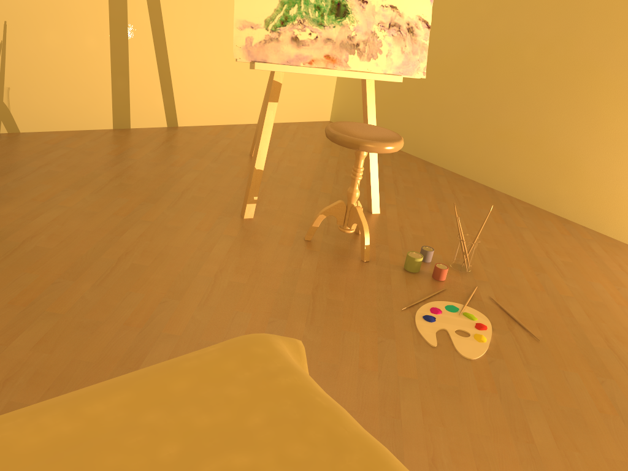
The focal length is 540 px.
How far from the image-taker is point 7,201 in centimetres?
247

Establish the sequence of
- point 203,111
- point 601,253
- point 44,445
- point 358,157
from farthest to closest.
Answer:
point 203,111
point 601,253
point 358,157
point 44,445

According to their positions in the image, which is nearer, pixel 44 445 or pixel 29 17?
pixel 44 445

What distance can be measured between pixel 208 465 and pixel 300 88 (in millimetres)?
4123

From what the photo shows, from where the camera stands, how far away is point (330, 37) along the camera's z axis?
2.58m

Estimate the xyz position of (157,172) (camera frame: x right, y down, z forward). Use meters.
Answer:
(-0.89, -0.36, 3.09)

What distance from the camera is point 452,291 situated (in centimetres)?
233

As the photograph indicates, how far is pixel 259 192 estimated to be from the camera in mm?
3048

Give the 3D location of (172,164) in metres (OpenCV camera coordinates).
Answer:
(-0.85, -0.43, 3.26)

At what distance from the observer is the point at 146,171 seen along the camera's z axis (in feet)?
10.1

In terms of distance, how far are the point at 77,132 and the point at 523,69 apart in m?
2.91

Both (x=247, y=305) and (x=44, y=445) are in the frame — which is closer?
(x=44, y=445)

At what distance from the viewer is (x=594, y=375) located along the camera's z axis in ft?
6.30

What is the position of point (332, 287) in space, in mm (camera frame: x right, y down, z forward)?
(73, 210, 2206)

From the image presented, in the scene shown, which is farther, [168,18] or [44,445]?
[168,18]

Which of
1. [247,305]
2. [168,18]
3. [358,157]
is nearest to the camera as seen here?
[247,305]

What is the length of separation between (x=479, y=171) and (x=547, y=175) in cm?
50

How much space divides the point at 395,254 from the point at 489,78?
1.80 metres

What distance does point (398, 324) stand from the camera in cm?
203

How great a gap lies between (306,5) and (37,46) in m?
1.77

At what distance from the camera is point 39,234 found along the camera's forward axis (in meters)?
2.24

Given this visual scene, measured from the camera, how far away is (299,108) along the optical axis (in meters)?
4.69

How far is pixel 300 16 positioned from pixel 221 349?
1.89 m
